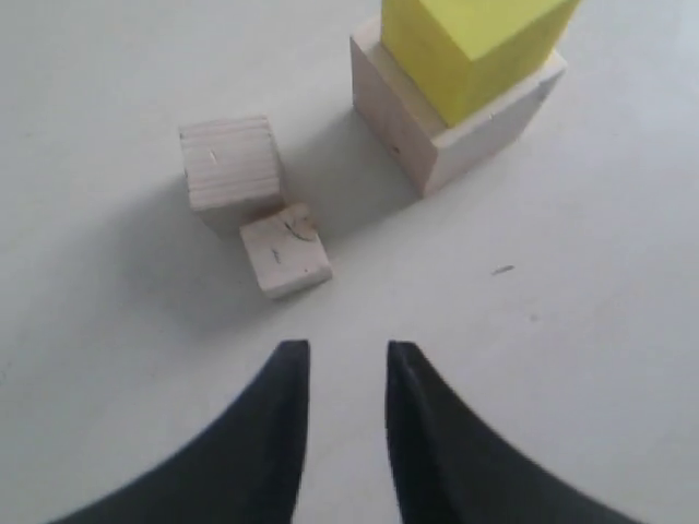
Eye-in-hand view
How far off is the spot at x=692, y=423 from the spot at x=281, y=393 in centimetres?
Answer:
30.1 cm
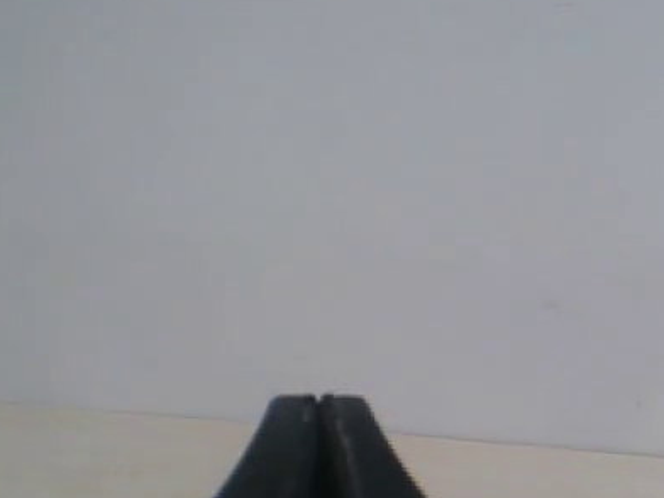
How far off is the spot at x=66, y=326 from the spot at x=161, y=476 in centimetres?
Answer:
16.9 cm
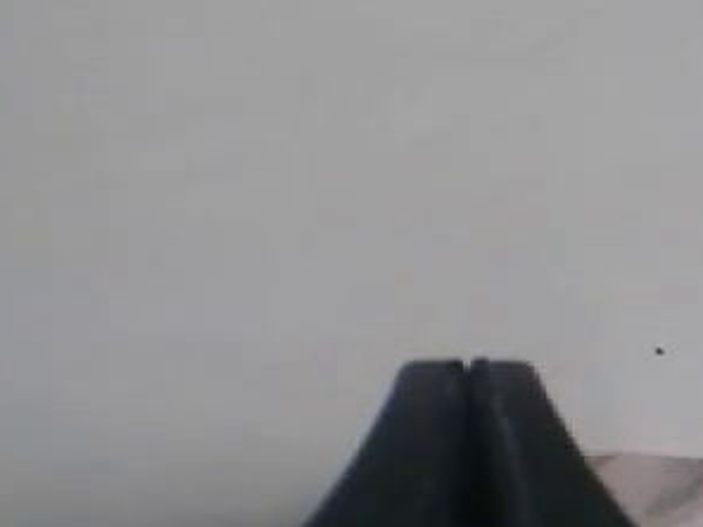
How far off is the spot at x=181, y=3 from the spot at x=649, y=138 in centimetres?
Answer:
9.6 cm
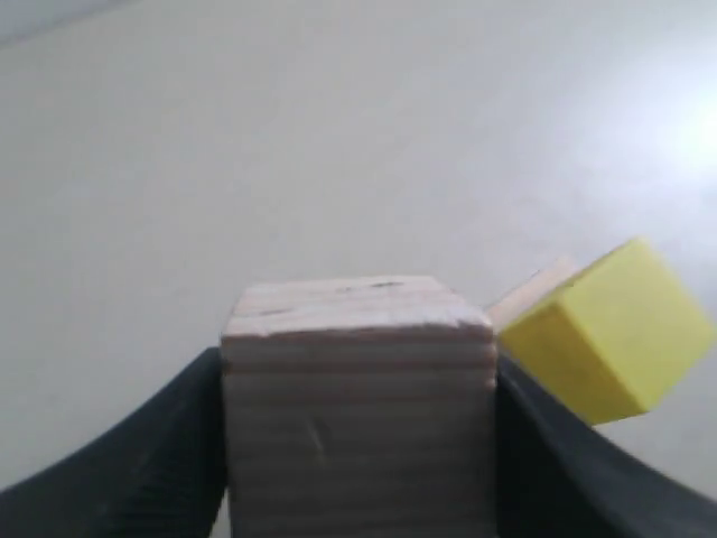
How far off is the spot at x=29, y=389 from the spot at x=38, y=304 in centimetres?
Answer:
5.0 cm
